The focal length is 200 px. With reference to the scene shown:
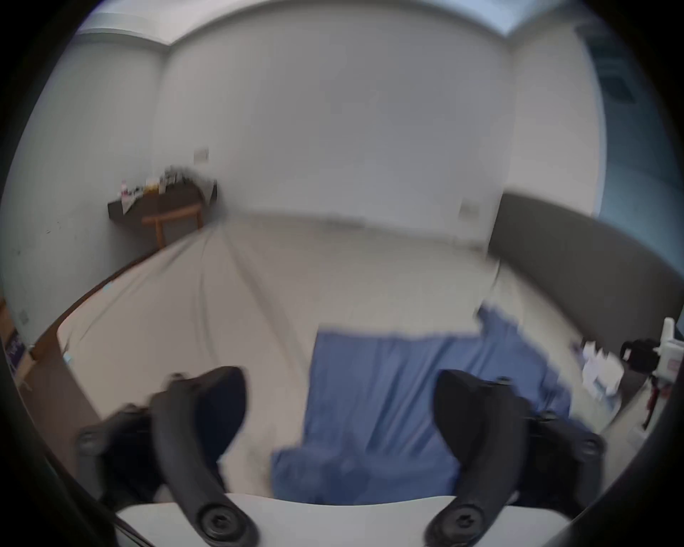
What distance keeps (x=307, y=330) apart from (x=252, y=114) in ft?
5.299

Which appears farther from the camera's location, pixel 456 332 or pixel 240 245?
pixel 240 245

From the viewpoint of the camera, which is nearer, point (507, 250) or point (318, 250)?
point (318, 250)

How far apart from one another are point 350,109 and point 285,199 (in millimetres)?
815

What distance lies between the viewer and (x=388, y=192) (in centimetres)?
133.3

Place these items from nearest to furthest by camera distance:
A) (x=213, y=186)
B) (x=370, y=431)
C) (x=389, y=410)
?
(x=370, y=431), (x=389, y=410), (x=213, y=186)

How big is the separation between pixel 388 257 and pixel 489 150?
1.223m

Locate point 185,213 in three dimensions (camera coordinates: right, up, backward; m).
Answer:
(-1.046, 0.410, -1.045)

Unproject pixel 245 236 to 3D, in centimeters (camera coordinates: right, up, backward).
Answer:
(-55.2, 21.9, -105.9)

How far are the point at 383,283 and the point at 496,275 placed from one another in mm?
872

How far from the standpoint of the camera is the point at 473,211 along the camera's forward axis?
1.305 meters

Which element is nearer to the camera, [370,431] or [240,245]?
[370,431]

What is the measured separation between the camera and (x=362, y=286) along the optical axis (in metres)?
0.725

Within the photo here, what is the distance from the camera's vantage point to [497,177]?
1.154m

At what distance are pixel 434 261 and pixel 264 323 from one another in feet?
3.154

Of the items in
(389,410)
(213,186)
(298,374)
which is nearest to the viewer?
(389,410)

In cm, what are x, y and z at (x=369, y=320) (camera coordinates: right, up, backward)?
(7.6, -12.8, -55.2)

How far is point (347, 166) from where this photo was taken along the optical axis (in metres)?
1.280

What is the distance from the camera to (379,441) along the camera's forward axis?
0.839 ft

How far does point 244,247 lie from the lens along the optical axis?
2.991 feet

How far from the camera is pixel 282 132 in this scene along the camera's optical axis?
3.914 ft

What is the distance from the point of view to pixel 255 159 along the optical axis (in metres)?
1.293

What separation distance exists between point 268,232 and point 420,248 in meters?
0.984
